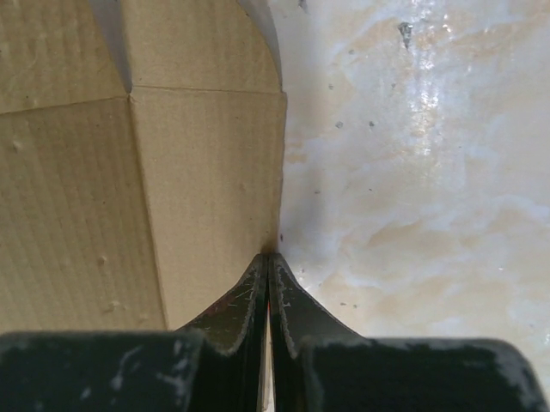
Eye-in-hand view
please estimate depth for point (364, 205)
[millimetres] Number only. 135
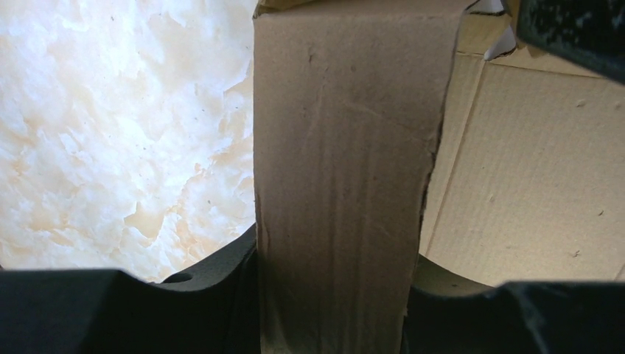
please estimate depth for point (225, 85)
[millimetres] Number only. 182
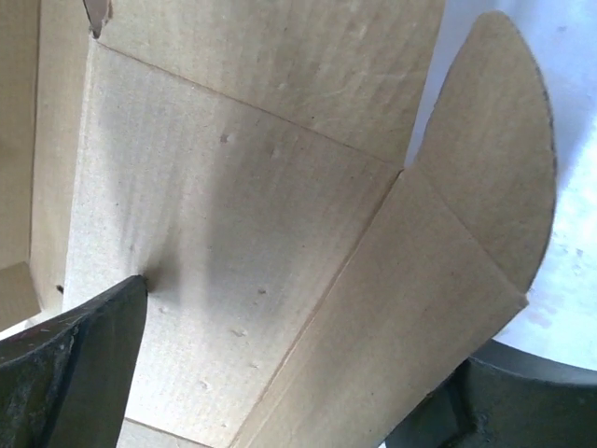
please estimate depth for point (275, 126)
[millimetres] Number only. 123
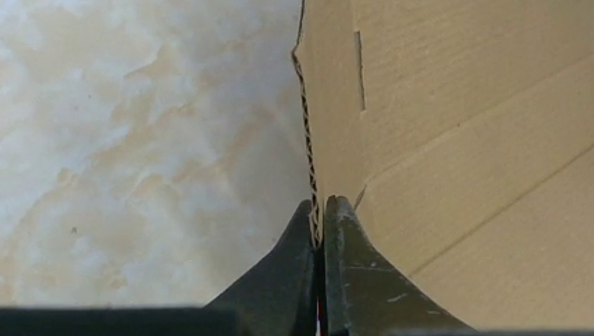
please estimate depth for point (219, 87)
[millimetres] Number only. 298
